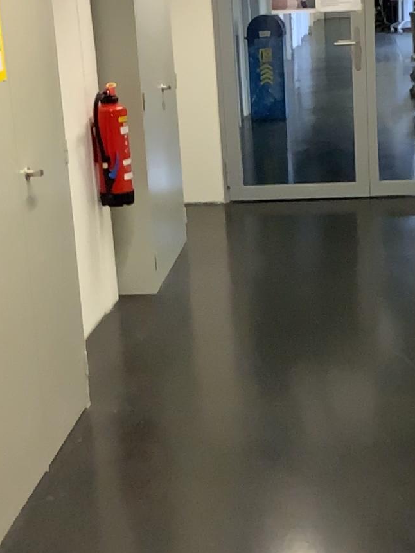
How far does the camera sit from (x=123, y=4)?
15.9ft

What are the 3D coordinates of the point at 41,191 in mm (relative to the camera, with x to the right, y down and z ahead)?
(-550, -284, 3465)

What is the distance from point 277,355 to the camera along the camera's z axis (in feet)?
13.9

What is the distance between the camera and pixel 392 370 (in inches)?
157

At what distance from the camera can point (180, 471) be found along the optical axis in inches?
131

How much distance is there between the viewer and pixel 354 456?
131 inches

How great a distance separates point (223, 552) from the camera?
285cm

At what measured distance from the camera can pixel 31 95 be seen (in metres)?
3.36

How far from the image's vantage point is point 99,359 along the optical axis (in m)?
4.27

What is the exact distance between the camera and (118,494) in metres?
3.21
